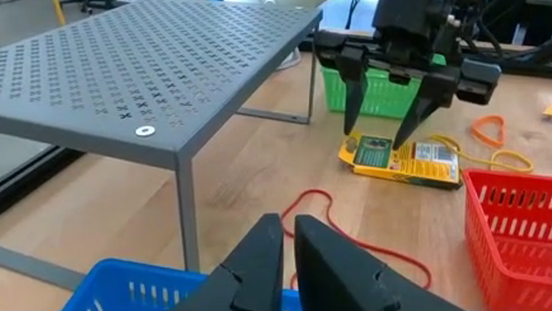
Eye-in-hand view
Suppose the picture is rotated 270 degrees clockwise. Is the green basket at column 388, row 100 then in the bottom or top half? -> Top.
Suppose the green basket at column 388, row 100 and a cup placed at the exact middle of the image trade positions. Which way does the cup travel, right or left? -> Right.
